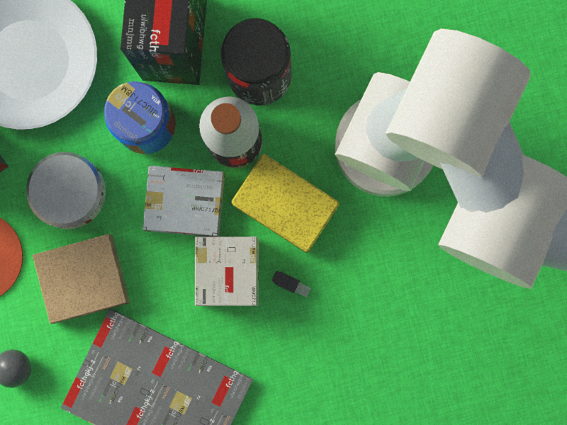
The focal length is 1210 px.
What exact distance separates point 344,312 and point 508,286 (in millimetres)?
187

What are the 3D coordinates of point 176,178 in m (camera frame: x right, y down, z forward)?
(-0.119, -0.038, 1.359)

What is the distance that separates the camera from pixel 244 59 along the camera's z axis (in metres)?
1.261

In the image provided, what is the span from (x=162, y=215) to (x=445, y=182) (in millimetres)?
322

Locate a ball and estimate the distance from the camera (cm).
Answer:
(14, 368), 133.2 cm

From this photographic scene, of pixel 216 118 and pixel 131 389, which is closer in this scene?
pixel 216 118

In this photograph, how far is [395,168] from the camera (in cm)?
123.1

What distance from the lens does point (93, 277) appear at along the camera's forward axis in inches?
53.17

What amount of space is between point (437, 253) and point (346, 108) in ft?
0.643

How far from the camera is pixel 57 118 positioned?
1.371 metres

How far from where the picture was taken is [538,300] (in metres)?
1.369

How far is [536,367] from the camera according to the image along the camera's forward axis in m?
1.363

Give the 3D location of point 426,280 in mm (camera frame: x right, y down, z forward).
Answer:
(161, 77, 1373)

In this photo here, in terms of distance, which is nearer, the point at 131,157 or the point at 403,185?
the point at 403,185

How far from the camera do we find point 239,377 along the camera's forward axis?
1.355 metres

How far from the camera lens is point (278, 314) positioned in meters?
1.373

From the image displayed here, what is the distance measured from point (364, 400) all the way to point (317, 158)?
0.279m

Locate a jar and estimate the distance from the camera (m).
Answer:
[139,117], 1.297 m

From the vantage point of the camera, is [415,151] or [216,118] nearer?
[415,151]
